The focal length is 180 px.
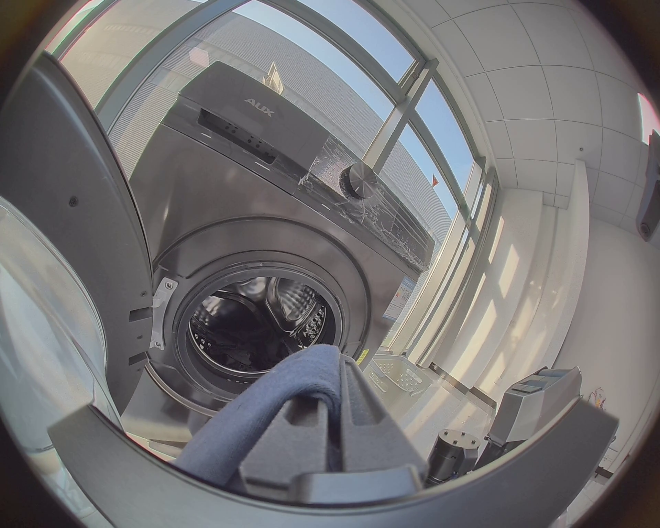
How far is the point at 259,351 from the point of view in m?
0.456

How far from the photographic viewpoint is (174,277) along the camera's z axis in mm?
204

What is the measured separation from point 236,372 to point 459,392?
2.630 m

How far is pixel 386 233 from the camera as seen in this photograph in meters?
0.326

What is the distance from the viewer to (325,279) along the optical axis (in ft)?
1.039

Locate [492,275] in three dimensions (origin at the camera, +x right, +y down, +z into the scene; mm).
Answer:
(2168, 164, 1877)

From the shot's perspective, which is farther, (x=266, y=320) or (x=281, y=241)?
(x=266, y=320)

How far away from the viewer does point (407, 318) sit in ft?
6.536

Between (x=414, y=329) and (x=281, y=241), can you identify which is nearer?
(x=281, y=241)

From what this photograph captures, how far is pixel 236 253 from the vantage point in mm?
238

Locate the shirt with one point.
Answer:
[275,406]

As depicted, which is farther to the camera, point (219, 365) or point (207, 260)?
point (219, 365)

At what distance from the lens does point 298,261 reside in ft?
0.933

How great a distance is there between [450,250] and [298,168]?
7.347 feet

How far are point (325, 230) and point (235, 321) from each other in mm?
462

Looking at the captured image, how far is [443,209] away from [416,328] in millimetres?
1401

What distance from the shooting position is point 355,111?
1013 mm

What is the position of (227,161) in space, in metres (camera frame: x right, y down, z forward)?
(-0.131, -0.130, 0.189)
